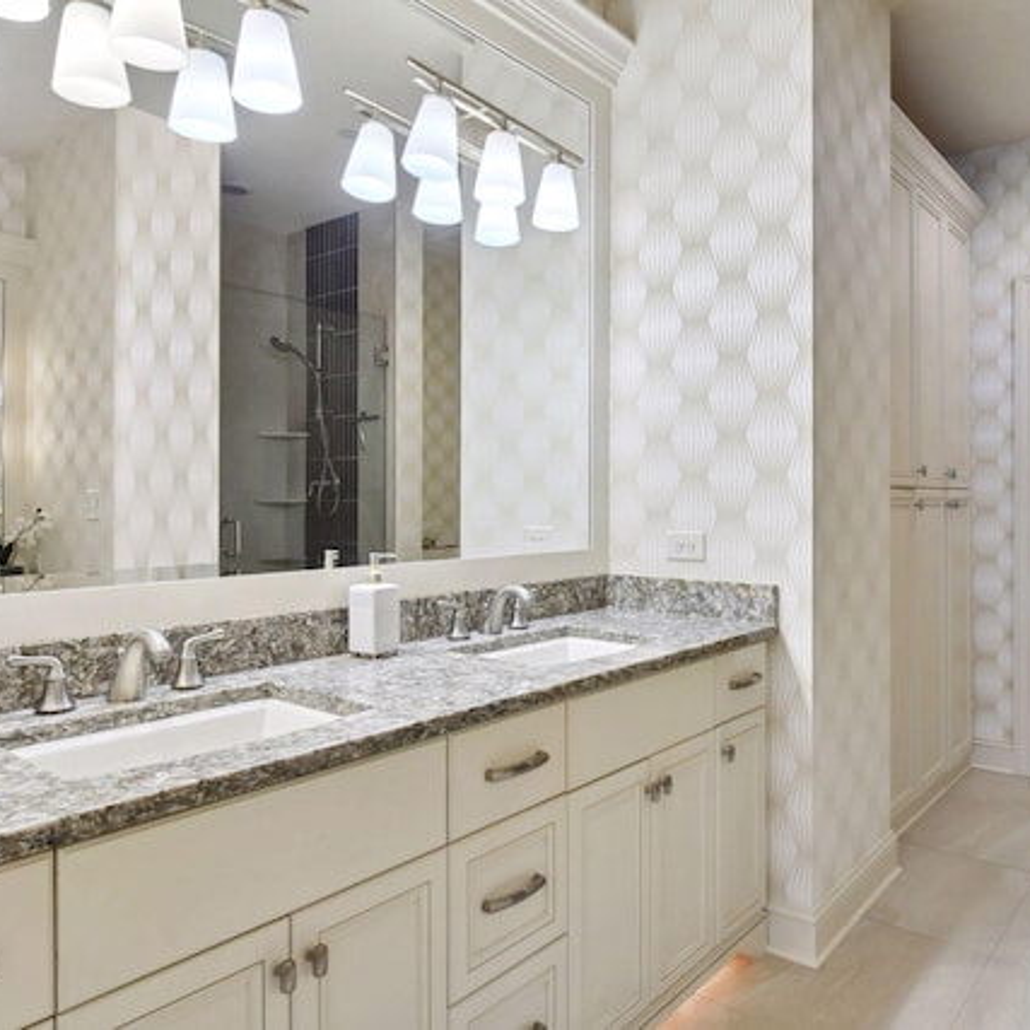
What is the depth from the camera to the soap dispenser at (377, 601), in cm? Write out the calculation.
Edges: (375, 555), (375, 659)
True span across the view: about 21.8 cm
Span in the image = 659 - 555 = 104 px
Focal length: about 850 px
Distance = focal length * true span / span in the image = 850 * 21.8 / 104 = 178.2 cm
